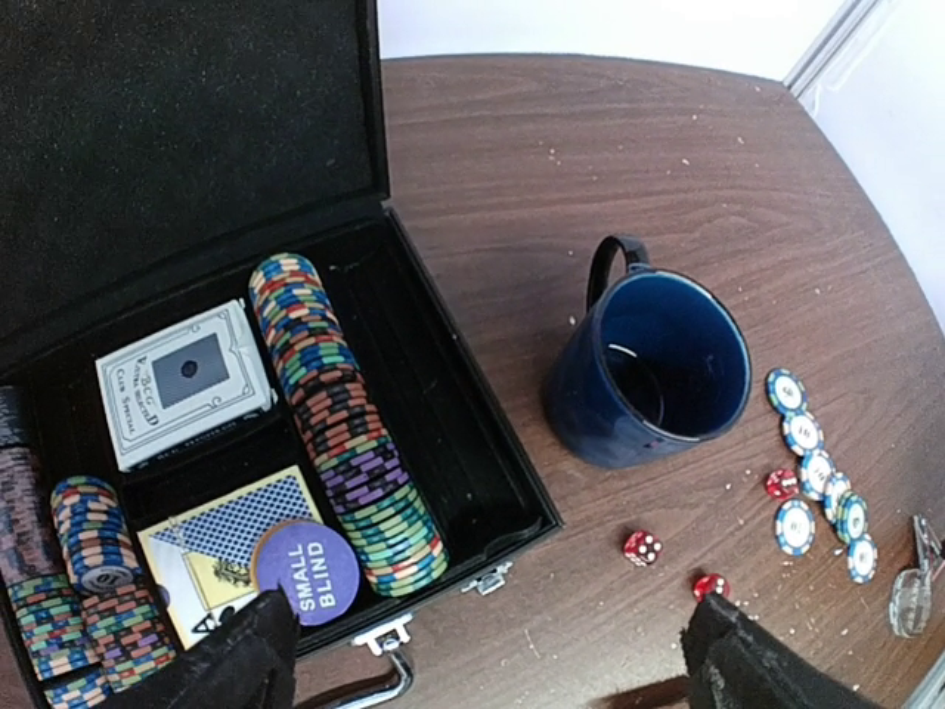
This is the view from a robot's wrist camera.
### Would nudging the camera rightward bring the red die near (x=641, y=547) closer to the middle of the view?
Yes

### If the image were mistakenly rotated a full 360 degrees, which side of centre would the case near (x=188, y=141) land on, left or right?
Left

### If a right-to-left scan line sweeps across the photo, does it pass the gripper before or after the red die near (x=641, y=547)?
After

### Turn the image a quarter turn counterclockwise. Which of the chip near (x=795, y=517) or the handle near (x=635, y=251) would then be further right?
The chip

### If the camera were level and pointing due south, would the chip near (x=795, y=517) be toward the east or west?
West

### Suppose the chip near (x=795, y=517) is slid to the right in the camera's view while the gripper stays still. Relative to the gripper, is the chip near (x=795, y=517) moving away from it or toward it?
Away from it

